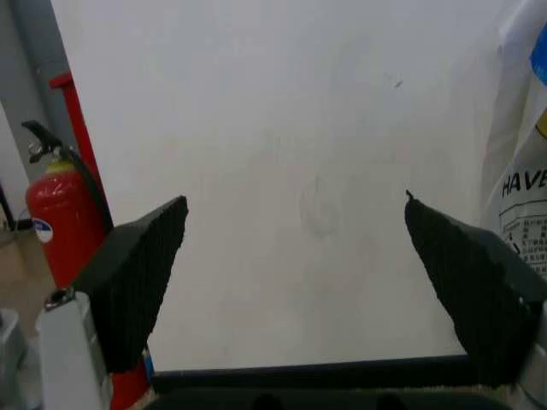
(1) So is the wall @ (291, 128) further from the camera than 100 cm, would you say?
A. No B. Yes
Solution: A
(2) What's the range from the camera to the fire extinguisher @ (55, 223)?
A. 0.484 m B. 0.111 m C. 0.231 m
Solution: A
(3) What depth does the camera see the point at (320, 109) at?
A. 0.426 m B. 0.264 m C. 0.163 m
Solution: A
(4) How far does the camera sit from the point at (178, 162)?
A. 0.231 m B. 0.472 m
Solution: B
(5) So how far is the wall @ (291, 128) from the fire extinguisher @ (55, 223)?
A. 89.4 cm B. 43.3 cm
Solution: B
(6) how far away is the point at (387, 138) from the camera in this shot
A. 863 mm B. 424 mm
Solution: B
